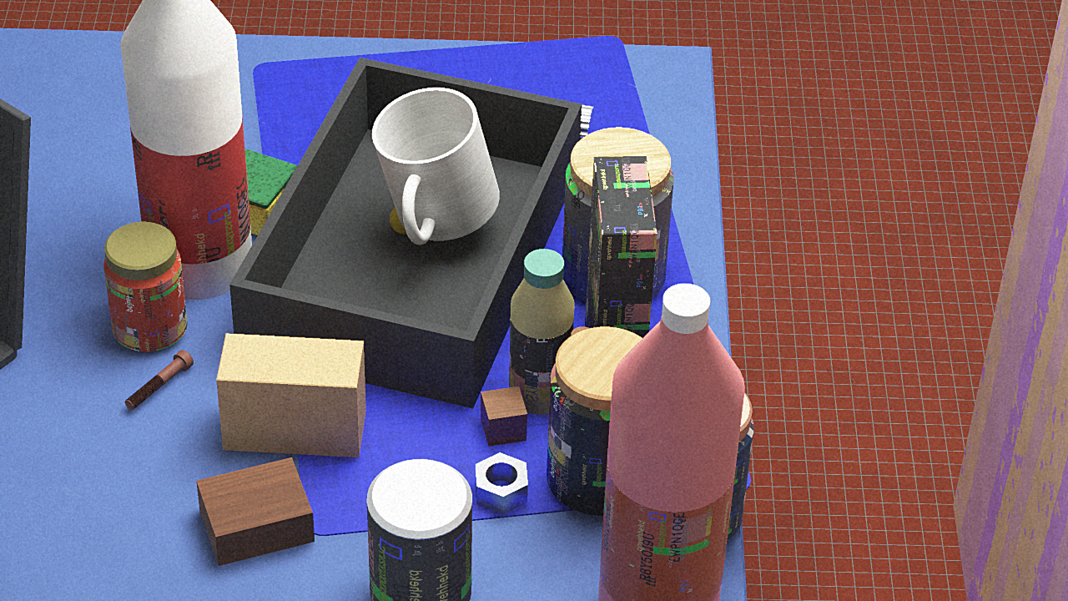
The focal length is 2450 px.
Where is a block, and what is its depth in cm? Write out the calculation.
Position in the image: (503, 416)
Edges: (499, 388), (507, 442)
Apparent span = √((507 - 499)² + (442 - 388)²) = 55 px
Physical span ≈ 4.2 cm
Distance from the camera = focal length × physical span / apparent span = 2450 × 4.2 / 55 = 187.1 cm
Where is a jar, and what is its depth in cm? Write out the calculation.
Position in the image: (144, 286)
Edges: (137, 222), (151, 350)
Apparent span = √((151 - 137)² + (350 - 222)²) = 129 px
Physical span ≈ 10.4 cm
Distance from the camera = focal length × physical span / apparent span = 2450 × 10.4 / 129 = 197.5 cm
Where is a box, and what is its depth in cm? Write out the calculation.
Position in the image: (621, 245)
Edges: (618, 327), (627, 156)
Apparent span = √((627 - 618)² + (327 - 156)²) = 171 px
Physical span ≈ 13.1 cm
Distance from the camera = focal length × physical span / apparent span = 2450 × 13.1 / 171 = 187.7 cm
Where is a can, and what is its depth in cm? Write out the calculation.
Position in the image: (420, 533)
Edges: (368, 530), (471, 530)
Apparent span = 471 - 368 = 103 px
Physical span ≈ 7.2 cm
Distance from the camera = focal length × physical span / apparent span = 2450 × 7.2 / 103 = 171.3 cm
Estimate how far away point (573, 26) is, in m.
3.33
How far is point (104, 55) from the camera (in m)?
2.23
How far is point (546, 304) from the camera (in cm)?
184.3
